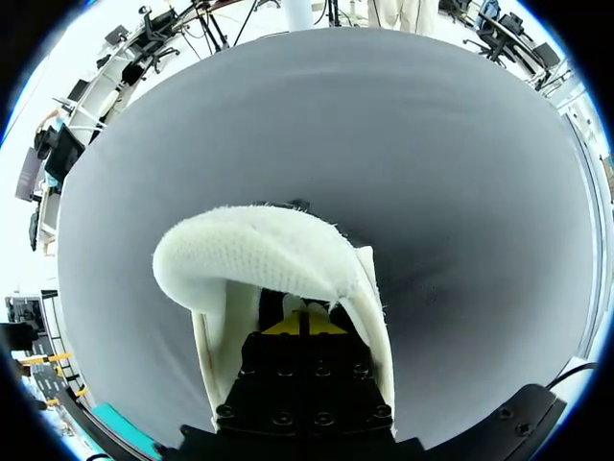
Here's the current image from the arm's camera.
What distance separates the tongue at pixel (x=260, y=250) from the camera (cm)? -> 5.2
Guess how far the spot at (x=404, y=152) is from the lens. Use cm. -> 14.4
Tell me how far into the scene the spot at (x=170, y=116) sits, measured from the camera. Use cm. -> 18.8
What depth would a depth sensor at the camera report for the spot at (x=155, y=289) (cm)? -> 16.0
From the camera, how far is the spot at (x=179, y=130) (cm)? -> 18.0
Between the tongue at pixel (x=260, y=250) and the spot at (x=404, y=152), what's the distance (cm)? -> 15.0
